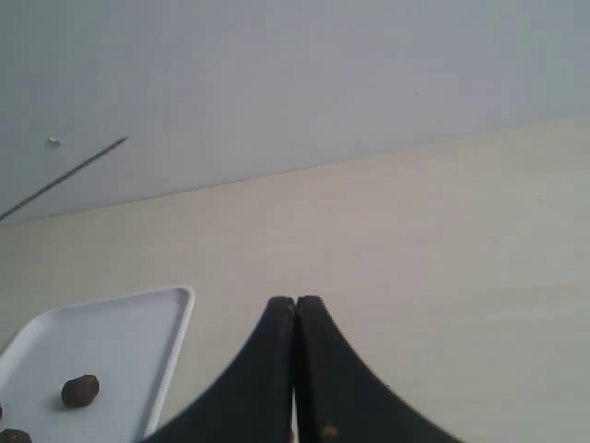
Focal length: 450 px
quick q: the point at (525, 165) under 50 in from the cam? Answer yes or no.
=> yes
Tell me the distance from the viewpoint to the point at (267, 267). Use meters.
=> I'd say 0.494 m.
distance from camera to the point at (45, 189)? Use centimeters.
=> 75.0 cm from the camera.
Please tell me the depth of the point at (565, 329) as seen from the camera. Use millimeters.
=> I'd say 338 mm.
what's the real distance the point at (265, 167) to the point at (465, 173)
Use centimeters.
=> About 29.0 cm.
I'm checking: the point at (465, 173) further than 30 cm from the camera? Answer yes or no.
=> yes
